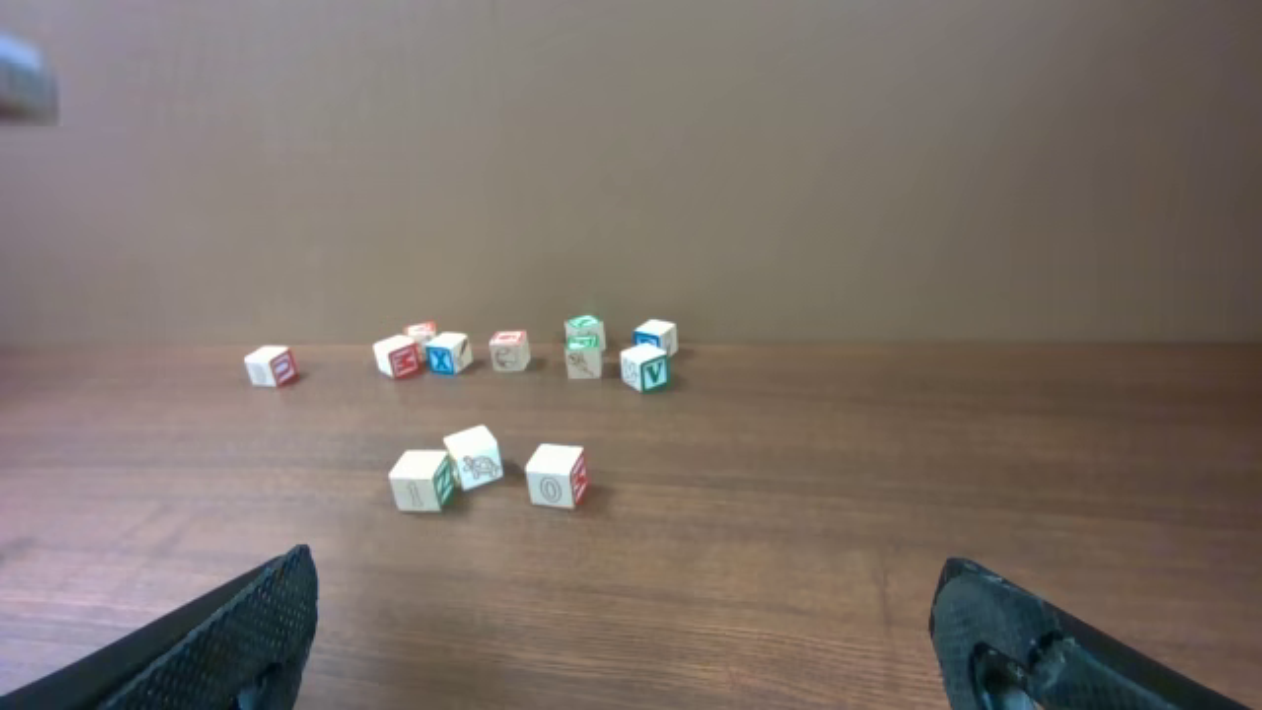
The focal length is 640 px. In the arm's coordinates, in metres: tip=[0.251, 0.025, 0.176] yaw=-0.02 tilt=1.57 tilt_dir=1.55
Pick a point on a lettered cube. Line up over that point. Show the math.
Lettered cube: at (470, 444)
Going straight down, the gripper lands: below the image
Offset right in the image ≈ -0.120 m
Offset up in the image ≈ 0.302 m
Image right, in the arm's axes = (cos(yaw), sin(yaw)) = (cos(-0.02), sin(-0.02)) = (1.000, -0.020)
Image up, in the arm's axes = (-sin(yaw), cos(yaw)) = (0.020, 1.000)
Move = offset right * image right + offset up * image up = -0.120 * (1.000, -0.020) + 0.302 * (0.020, 1.000) = (-0.114, 0.304) m
Target = tip + move = (0.251, 0.025) + (-0.114, 0.304) = (0.137, 0.329) m
Distance to move = sqrt((-0.114)^2 + 0.304^2) = 0.325 m
Lined up to begin with (within 0.02 m)? 0.325 >= 0.02, so no
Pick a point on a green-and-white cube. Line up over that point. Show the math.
Green-and-white cube: at (645, 361)
Going straight down, the gripper lands: below the image
Offset right in the image ≈ 0.003 m
Offset up in the image ≈ 0.417 m
Image right, in the arm's axes = (cos(yaw), sin(yaw)) = (cos(-0.02), sin(-0.02)) = (1.000, -0.020)
Image up, in the arm's axes = (-sin(yaw), cos(yaw)) = (0.020, 1.000)
Move = offset right * image right + offset up * image up = 0.003 * (1.000, -0.020) + 0.417 * (0.020, 1.000) = (0.011, 0.417) m
Target = tip + move = (0.251, 0.025) + (0.011, 0.417) = (0.262, 0.442) m
Distance to move = sqrt(0.011^2 + 0.417^2) = 0.417 m
Lined up to begin with (within 0.02 m)? 0.417 >= 0.02, so no
